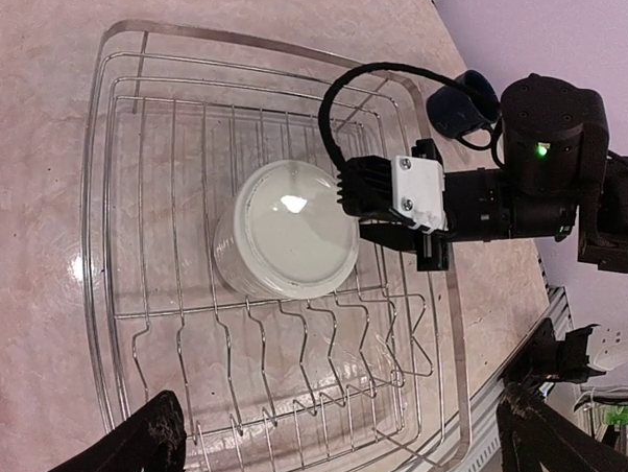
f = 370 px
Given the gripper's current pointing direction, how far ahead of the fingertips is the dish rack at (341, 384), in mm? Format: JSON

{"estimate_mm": 202}

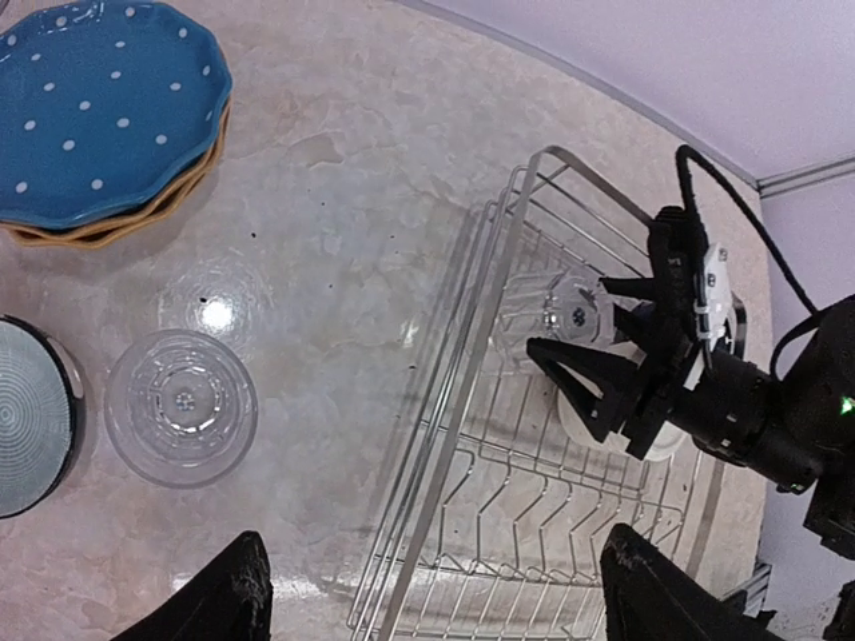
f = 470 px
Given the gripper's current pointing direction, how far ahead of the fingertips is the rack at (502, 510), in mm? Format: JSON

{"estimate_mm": 220}

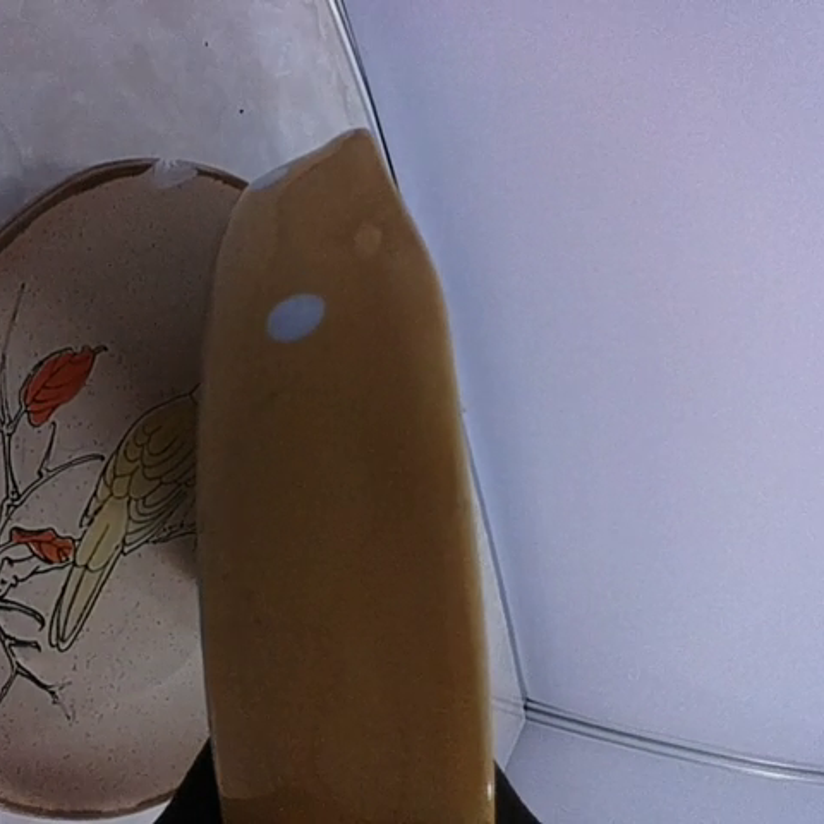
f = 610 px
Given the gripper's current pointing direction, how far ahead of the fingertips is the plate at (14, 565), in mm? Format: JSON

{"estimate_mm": 45}

